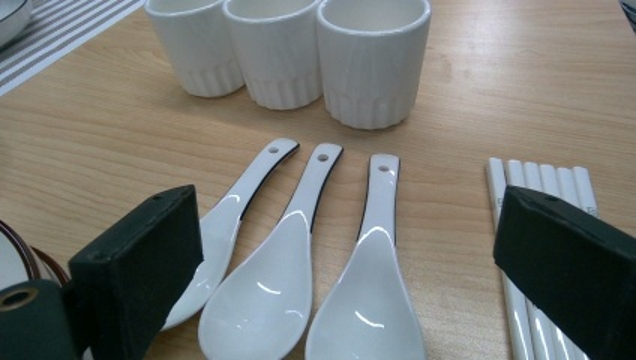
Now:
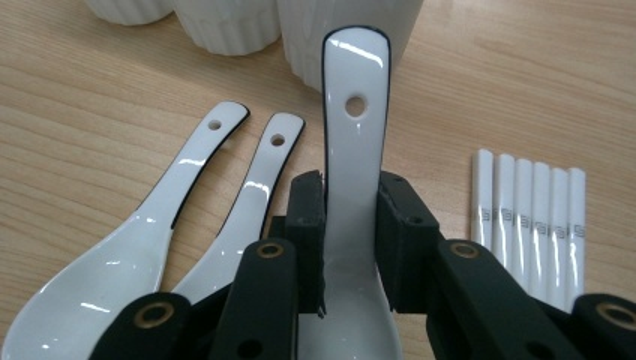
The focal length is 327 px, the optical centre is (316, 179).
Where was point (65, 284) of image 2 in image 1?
hidden
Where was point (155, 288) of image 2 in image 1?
[225, 264]
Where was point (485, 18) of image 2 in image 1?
[479, 76]
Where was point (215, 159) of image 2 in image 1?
[272, 177]
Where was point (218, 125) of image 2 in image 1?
[276, 150]
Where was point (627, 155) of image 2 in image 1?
[625, 158]
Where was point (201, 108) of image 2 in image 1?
[261, 145]
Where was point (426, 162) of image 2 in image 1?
[446, 172]
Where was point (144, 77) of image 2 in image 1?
[219, 128]
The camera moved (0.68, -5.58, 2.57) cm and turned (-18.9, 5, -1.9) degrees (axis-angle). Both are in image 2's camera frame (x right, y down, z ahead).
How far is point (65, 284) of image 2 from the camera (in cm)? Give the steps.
Match in image 1: hidden, so can't triangulate
Depth by eye ≈ 12.5 cm
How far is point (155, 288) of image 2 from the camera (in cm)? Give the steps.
Match in image 1: (225, 264)
Lens distortion: small
Corrected for the turn = (225, 264) rotated by (18.9, -5, 1.9) degrees = (195, 151)
Parallax in y = 151 − 288 = -137 px
Pixels from centre = 151 − 179 = -28 px
Depth = (focal length × move down − pixels from centre × move ahead) ÷ parallax = (327 × (-5.58) − (-28) × 2.57) ÷ (-137) = (-1824.66 − (-71.96)) ÷ (-137) = -1752.7 ÷ (-137) = 12.8 cm
